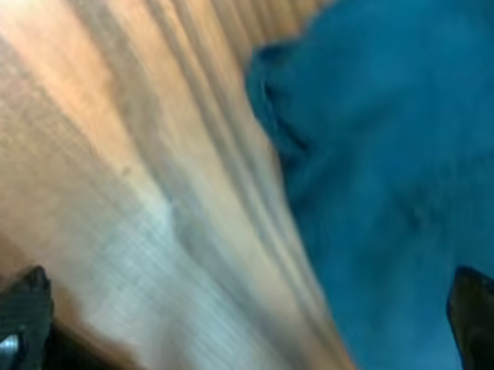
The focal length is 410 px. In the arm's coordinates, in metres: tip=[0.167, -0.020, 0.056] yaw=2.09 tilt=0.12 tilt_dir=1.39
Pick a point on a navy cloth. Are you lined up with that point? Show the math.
Navy cloth: at (456, 99)
Spot straight below the gripper: (233, 137)
Offset right in the picture: about 0.085 m
Offset up in the picture: about 0.014 m
Picture right, in the arm's axes = (cos(yaw), sin(yaw)) = (cos(2.09), sin(2.09)) = (-0.496, 0.868)
Picture up, in the arm's axes = (-sin(yaw), cos(yaw)) = (-0.868, -0.496)
Move = offset right * picture right + offset up * picture up = 0.085 * (-0.496, 0.868) + 0.014 * (-0.868, -0.496) = (-0.054, 0.067) m
New position = tip + move = (0.167, -0.020) + (-0.054, 0.067) = (0.113, 0.047) m
Distance to move = sqrt((-0.054)^2 + 0.067^2) = 0.086 m
Lined up (within 0.02 m)? 0.086 >= 0.02, so no
